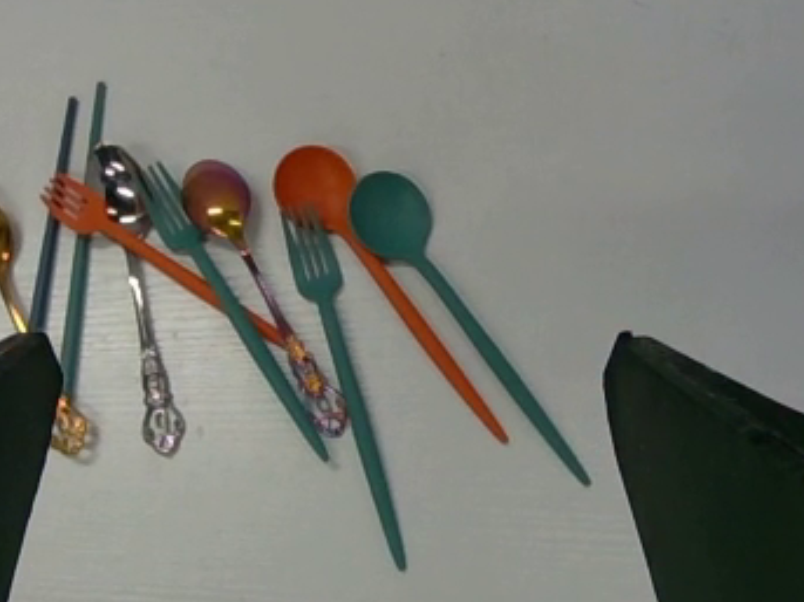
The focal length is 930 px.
Question: Which side edge of the image is the silver spoon at 162,427 not nearer to than the orange spoon at 315,176, right or left?
Answer: right

Question: If we keep only the pixel columns to the left of the silver spoon at 162,427's center, is the teal spoon at 387,207's center kept?
Answer: no

